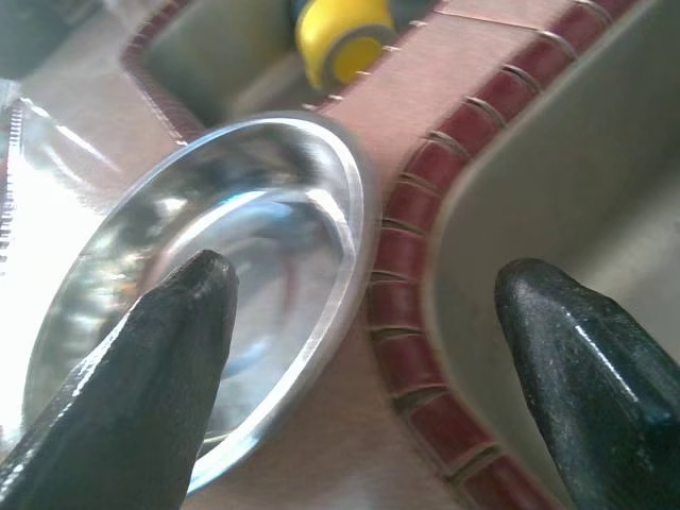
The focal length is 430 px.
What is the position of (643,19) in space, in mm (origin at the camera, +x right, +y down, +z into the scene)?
(125, -94, 176)

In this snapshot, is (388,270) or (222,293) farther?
(388,270)

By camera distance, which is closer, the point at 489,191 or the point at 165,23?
the point at 489,191

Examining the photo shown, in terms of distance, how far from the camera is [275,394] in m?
0.112

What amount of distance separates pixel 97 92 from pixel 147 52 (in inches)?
3.38

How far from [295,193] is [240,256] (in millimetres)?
35

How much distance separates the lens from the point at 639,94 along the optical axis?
0.655 feet

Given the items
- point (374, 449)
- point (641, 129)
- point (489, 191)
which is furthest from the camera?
point (641, 129)

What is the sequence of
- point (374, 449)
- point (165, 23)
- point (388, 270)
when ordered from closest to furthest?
point (374, 449) < point (388, 270) < point (165, 23)

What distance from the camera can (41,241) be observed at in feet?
0.981

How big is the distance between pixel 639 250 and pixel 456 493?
227 millimetres

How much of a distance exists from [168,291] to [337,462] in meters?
0.070

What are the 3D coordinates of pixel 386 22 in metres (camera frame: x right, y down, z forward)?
(0.048, -0.229, 0.432)

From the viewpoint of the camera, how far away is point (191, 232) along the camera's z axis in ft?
0.639

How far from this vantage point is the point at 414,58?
0.675 ft

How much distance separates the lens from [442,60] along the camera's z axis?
0.638 ft

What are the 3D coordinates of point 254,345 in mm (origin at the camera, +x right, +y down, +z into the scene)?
(-30, 34, 151)

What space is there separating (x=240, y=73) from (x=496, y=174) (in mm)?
482

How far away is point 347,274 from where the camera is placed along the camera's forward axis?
0.124 m

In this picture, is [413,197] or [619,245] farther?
[619,245]

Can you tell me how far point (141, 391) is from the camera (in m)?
0.059

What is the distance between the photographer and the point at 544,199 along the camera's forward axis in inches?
7.92

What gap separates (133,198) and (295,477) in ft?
0.442
